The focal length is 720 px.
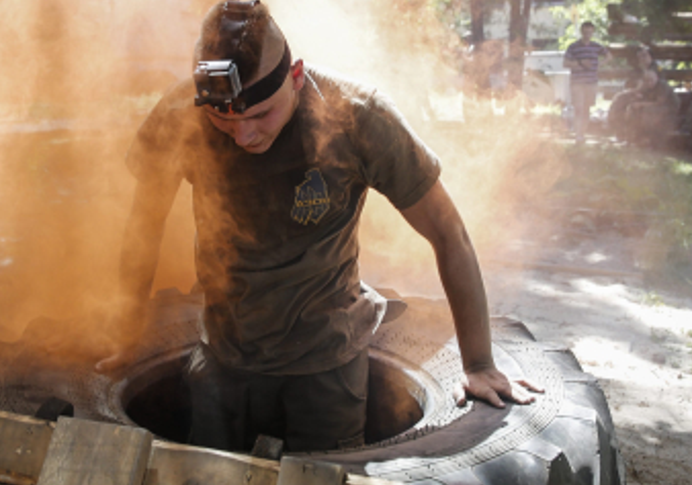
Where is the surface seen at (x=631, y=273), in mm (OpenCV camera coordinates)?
(2372, 259, 6537)

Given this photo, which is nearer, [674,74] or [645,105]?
[645,105]

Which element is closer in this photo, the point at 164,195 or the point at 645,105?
the point at 164,195

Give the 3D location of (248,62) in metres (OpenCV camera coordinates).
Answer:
(-0.27, -0.50, 1.98)

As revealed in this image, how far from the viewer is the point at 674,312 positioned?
219 inches

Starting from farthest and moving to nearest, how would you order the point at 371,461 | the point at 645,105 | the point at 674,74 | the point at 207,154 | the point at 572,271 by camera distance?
the point at 674,74 > the point at 645,105 > the point at 572,271 > the point at 207,154 > the point at 371,461

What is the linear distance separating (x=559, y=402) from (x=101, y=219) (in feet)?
18.0

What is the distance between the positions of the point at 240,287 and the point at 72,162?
854cm

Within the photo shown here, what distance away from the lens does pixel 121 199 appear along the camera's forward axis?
24.6 ft

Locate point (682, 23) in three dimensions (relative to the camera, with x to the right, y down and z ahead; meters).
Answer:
(7.85, -5.19, 18.46)

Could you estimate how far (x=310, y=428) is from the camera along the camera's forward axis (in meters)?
2.55

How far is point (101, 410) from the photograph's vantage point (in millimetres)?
2256

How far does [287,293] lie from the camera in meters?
2.42

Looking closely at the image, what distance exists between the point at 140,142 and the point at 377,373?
4.35 feet

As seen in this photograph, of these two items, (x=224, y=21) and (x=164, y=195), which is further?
(x=164, y=195)

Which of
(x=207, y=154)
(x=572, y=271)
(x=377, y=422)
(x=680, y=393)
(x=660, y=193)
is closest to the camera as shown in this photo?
(x=207, y=154)

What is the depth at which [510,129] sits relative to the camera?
486 inches

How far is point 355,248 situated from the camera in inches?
103

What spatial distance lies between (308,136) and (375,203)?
4.93 meters

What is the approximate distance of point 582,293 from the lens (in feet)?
19.4

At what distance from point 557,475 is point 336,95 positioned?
1.25 meters

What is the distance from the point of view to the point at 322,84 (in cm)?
231

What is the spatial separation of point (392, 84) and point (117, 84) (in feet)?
30.1
